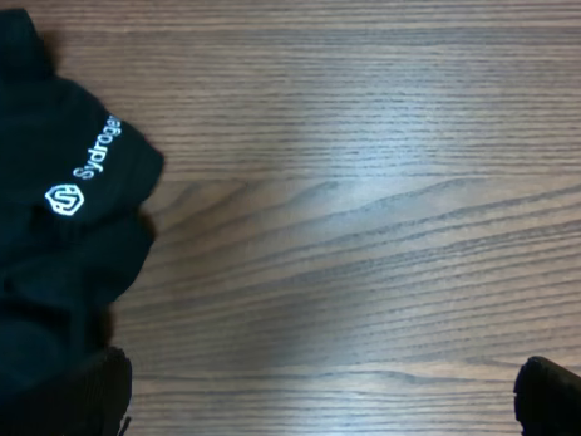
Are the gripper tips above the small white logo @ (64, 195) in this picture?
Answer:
No.
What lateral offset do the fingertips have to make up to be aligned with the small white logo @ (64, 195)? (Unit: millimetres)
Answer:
For the small white logo @ (64, 195): 132 millimetres left.
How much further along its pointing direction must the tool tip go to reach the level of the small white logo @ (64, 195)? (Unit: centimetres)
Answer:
The small white logo @ (64, 195) is 12.1 centimetres ahead.
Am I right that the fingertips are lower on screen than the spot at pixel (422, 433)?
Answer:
No.
